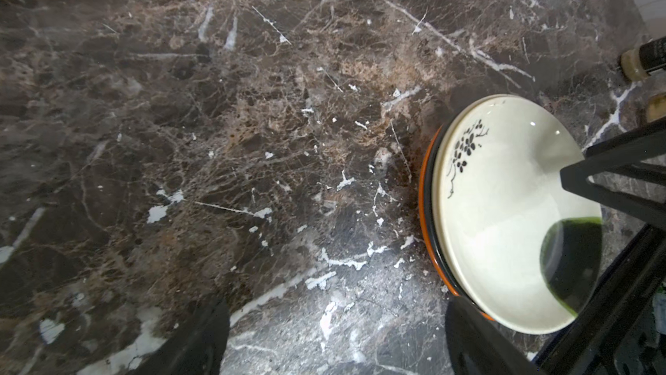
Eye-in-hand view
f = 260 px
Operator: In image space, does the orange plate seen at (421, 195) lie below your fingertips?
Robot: No.
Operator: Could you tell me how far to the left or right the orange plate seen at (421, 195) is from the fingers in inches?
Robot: Right: 2.3 in.
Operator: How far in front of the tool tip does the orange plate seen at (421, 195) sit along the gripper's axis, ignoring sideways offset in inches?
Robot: Roughly 3.4 in.
